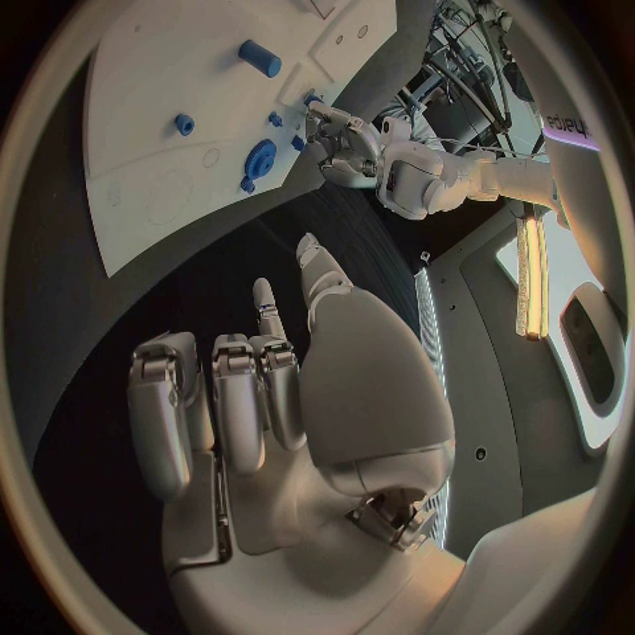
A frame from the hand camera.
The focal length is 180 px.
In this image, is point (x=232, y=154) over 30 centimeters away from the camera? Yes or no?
No
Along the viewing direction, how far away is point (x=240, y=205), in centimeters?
Approximately 32.8 centimeters.
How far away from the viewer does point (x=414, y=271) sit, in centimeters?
Point (x=414, y=271) sits about 267.8 centimeters away.
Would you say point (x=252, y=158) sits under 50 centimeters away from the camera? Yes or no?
Yes
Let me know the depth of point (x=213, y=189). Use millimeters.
210 millimeters, roughly.
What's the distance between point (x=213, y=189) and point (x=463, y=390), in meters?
Approximately 1.764 meters.
